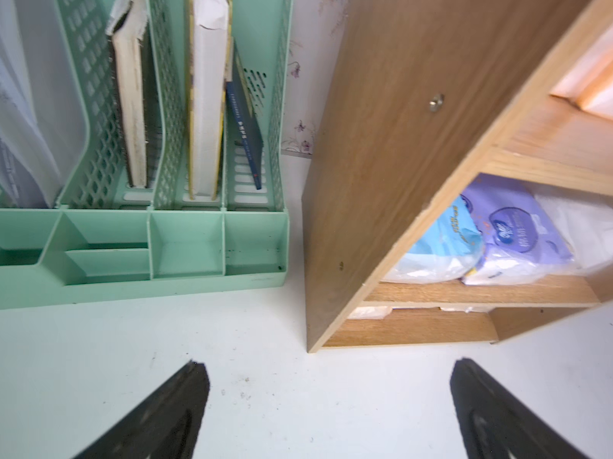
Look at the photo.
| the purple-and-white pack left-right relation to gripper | right |
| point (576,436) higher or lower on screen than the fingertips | lower |
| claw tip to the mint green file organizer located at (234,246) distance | 329 mm |
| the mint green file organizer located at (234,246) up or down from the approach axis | down |
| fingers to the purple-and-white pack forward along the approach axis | 140 mm |
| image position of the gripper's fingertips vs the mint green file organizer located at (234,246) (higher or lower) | lower |
